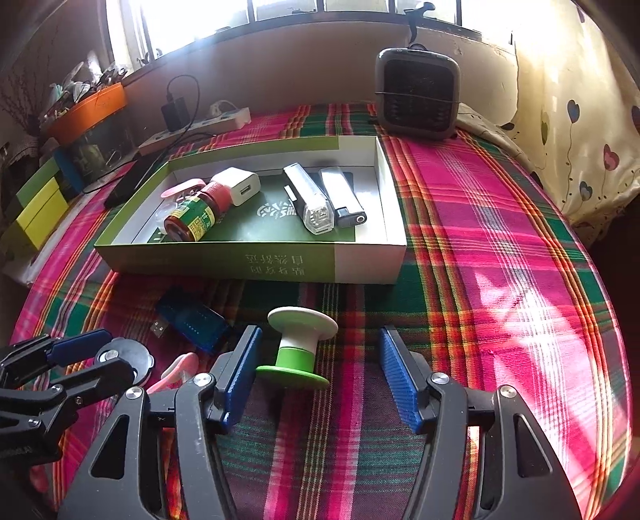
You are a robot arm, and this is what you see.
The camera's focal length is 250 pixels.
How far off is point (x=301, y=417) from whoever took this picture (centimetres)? 10.2
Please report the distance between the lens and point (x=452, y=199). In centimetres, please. 19.5
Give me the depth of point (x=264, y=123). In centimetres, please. 37.6
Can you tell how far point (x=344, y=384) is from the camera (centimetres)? 11.1
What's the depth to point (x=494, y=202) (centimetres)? 19.2
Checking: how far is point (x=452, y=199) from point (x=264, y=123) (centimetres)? 34.4
